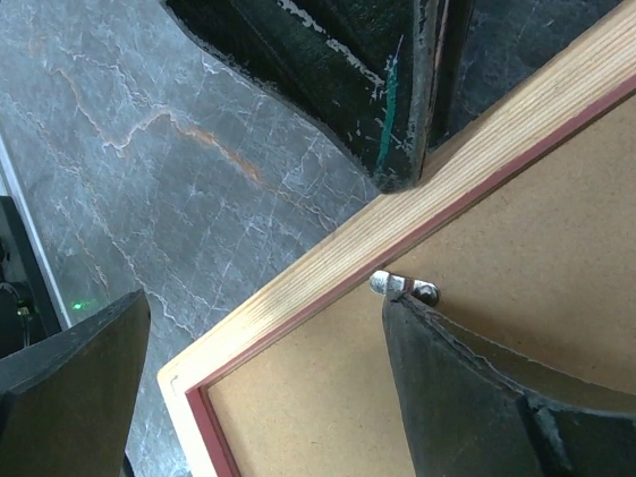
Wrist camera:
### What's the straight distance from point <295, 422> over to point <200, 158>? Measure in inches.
It comes to 4.8 inches.

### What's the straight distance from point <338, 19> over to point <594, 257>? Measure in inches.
It comes to 3.3 inches.

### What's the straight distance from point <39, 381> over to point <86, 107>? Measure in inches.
It comes to 9.7 inches.

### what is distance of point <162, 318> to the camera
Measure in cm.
I'd say 24.0 centimetres.

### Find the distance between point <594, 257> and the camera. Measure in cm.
About 12.7 centimetres.

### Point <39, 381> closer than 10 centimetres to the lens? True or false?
true

